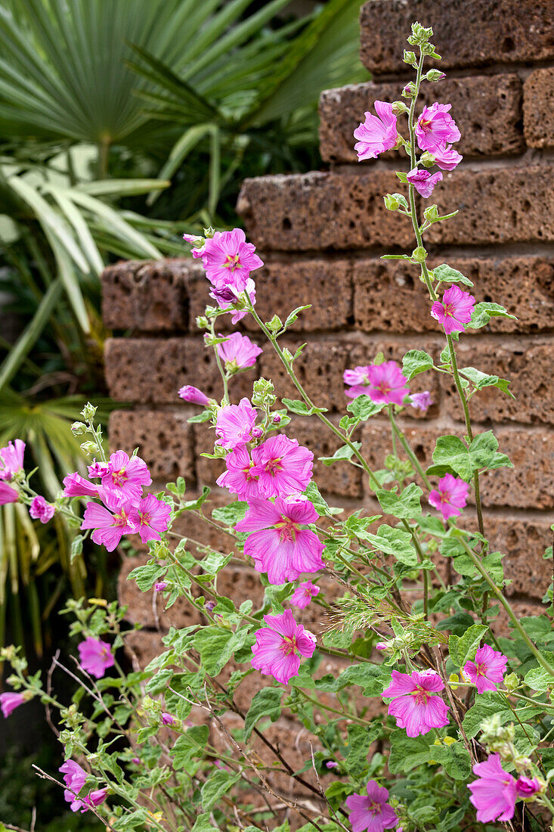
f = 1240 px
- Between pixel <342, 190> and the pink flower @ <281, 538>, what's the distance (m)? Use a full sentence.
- The distance separating pixel <342, 190> and the pink flower @ <281, 538> is roughly 0.64m.
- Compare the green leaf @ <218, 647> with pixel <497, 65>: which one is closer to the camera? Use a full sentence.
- Comparing the green leaf @ <218, 647> with pixel <497, 65>, the nearer to the camera is the green leaf @ <218, 647>.
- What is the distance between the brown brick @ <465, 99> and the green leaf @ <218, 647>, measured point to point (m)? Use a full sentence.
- The distance from the brown brick @ <465, 99> to the green leaf @ <218, 647> is 0.71m.
